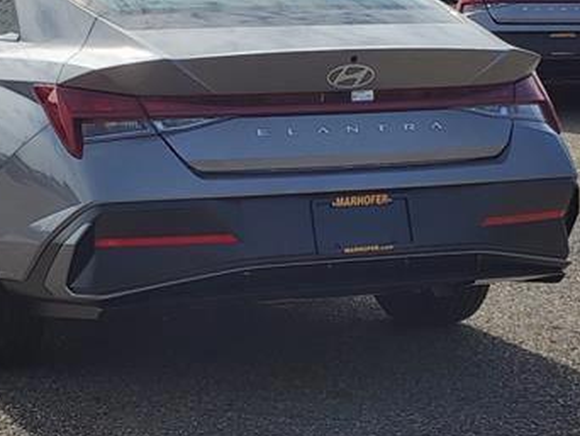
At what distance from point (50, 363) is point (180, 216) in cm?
115

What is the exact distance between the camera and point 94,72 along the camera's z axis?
4219mm

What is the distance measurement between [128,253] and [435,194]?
928 millimetres

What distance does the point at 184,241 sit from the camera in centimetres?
419

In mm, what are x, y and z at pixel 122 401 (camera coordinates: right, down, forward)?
(-520, 570, 4657)

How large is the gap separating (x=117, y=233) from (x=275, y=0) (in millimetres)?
1093

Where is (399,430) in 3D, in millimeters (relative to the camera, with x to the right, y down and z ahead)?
(314, 612, 4382)

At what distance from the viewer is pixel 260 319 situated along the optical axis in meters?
5.73

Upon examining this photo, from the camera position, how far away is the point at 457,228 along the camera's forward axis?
4.47 meters

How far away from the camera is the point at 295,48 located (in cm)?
434

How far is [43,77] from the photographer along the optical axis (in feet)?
14.5

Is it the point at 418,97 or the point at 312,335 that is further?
the point at 312,335

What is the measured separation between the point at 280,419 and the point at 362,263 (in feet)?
1.75

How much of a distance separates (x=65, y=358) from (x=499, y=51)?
1807mm

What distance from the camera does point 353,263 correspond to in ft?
14.2

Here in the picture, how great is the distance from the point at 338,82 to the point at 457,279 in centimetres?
71

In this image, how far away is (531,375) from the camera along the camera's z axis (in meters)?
5.00

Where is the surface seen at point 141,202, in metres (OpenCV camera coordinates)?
(-0.41, -0.04, 4.14)

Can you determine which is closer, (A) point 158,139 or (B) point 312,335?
(A) point 158,139

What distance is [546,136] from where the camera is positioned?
469 cm
